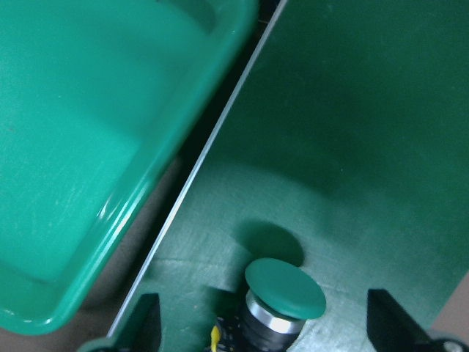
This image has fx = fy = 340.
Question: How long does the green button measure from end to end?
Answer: 3.8 cm

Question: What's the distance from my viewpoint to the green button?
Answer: 15.5 cm

